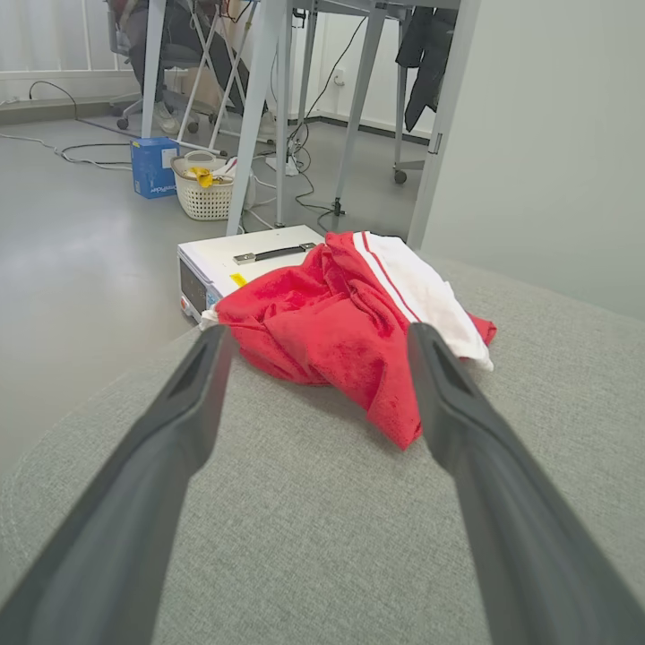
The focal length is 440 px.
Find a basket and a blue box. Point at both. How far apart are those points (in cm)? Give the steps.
Basket: pixel (205, 202), depth ≈ 128.5 cm
Blue box: pixel (153, 150), depth ≈ 139.4 cm
Offset across the image ≈ 27.2 cm
Depth offset = 139.4 − 128.5 = 10.9 cm
Total distance = √(offset across the image² + depth offset²) = √(27.2² + 10.9²) = 29.3 cm
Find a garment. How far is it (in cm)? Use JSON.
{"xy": [321, 316], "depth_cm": 27.2}
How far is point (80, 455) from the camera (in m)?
0.24
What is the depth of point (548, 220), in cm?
62.0
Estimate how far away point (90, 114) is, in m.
2.34
